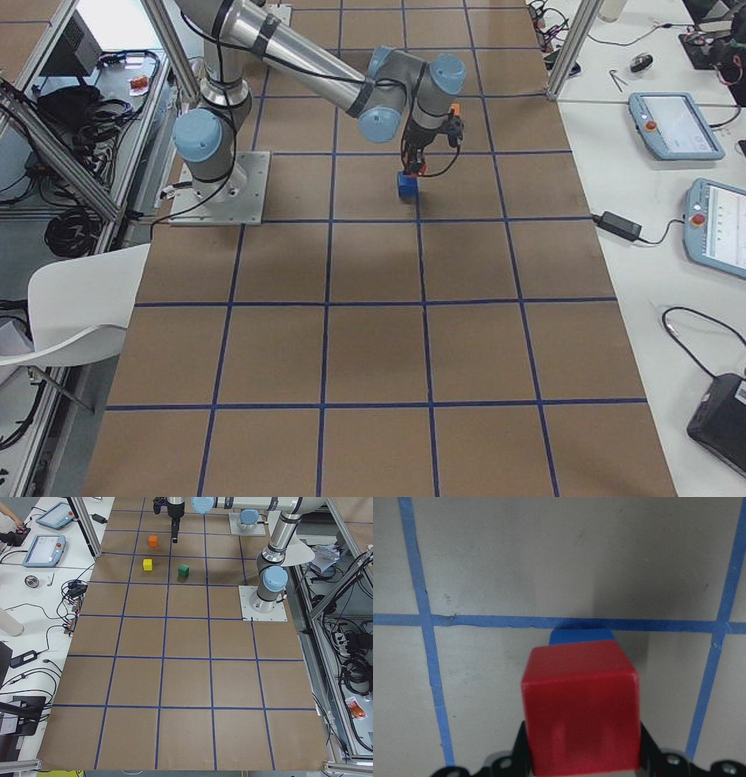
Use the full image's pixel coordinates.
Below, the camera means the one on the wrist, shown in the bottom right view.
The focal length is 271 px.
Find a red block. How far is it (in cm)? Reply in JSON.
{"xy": [580, 707], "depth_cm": 11.8}
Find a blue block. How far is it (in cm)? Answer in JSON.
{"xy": [582, 636], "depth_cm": 20.4}
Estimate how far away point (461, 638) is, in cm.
22.7
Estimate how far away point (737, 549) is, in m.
0.194
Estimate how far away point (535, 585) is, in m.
0.208
